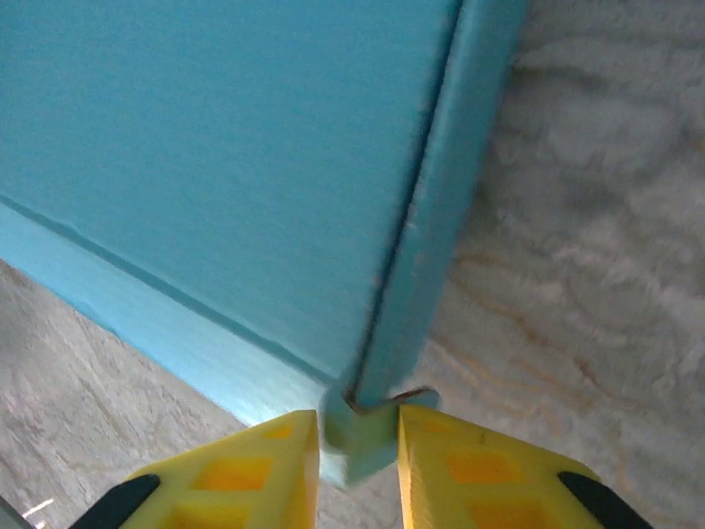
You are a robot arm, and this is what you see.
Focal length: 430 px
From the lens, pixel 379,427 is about 9.1 centimetres away.
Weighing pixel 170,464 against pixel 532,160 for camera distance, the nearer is pixel 170,464.
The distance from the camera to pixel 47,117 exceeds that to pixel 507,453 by 6.9 centimetres.
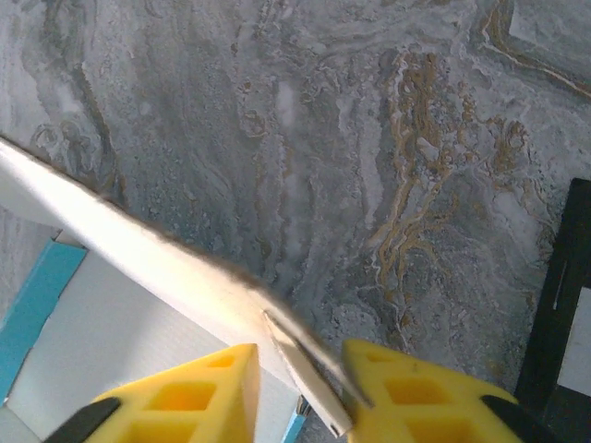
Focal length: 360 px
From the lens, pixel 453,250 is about 19.7 centimetres away.
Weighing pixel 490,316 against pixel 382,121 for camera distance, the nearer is pixel 490,316.
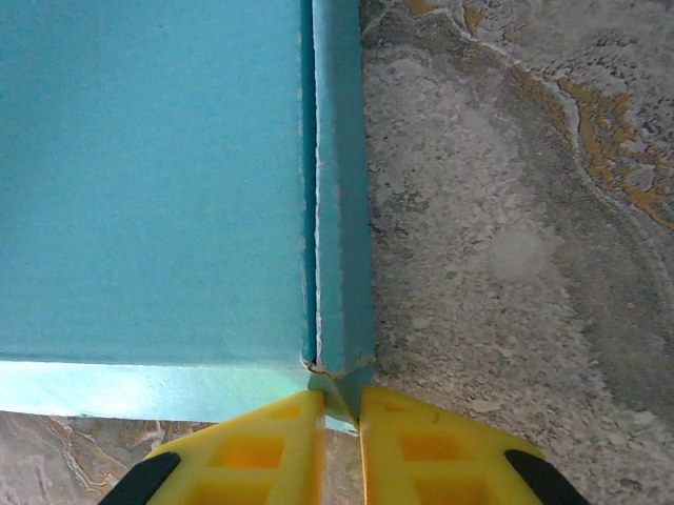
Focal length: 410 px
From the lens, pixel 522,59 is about 9.6 centimetres away.
